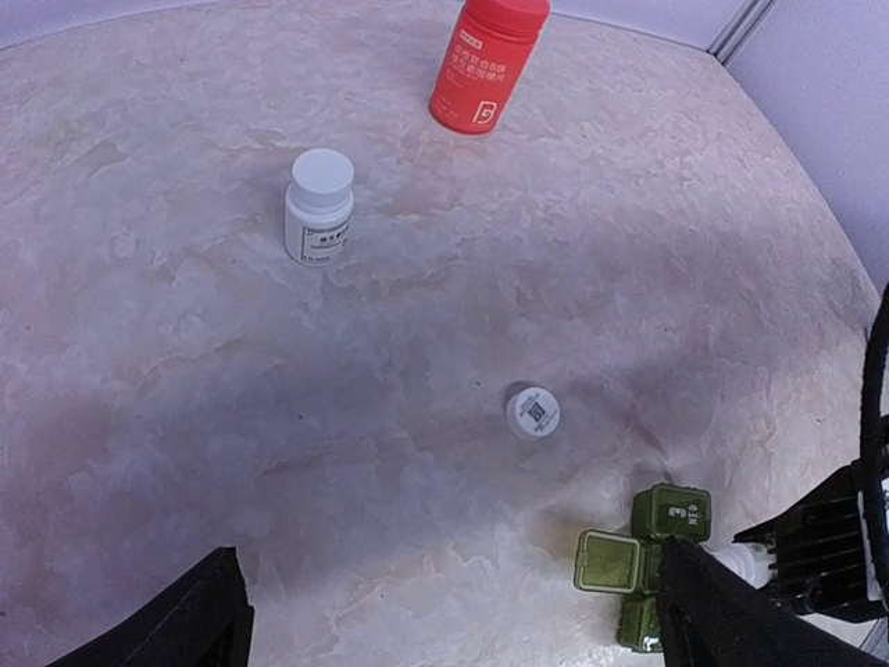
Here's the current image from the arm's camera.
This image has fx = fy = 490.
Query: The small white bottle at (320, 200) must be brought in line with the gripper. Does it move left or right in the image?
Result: right
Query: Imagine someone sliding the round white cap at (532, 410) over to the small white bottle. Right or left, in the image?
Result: left
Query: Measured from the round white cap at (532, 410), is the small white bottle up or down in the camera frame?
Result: up
